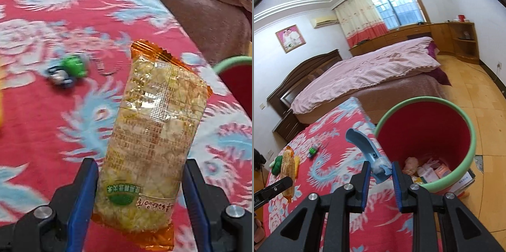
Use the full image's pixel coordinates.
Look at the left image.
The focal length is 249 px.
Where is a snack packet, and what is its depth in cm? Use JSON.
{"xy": [152, 144], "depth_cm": 11.4}
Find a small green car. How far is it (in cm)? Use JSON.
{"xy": [68, 71], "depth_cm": 22.0}
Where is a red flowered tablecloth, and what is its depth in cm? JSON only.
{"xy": [16, 158], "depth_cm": 17.1}
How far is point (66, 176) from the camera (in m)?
0.174
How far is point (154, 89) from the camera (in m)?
0.122
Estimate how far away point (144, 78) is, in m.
0.123
